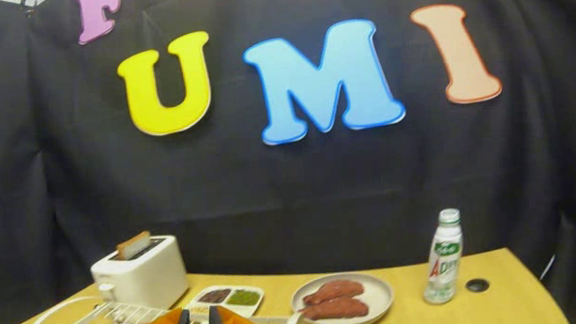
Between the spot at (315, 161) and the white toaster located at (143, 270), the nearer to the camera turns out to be the white toaster located at (143, 270).
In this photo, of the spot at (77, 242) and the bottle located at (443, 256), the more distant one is the spot at (77, 242).
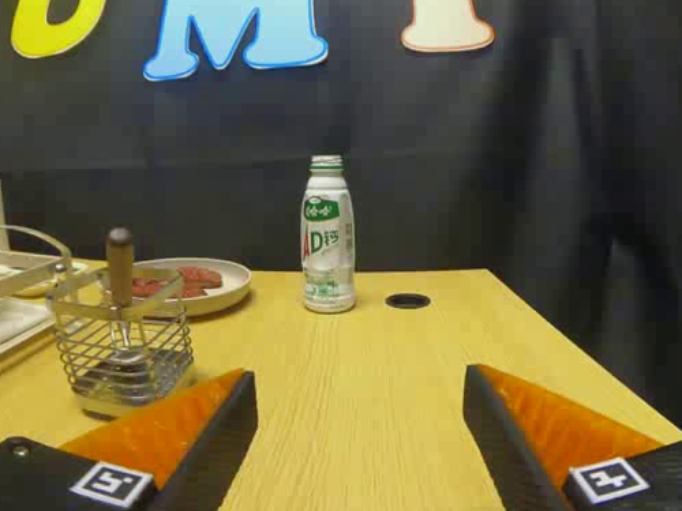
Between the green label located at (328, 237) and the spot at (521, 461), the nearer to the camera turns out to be the spot at (521, 461).
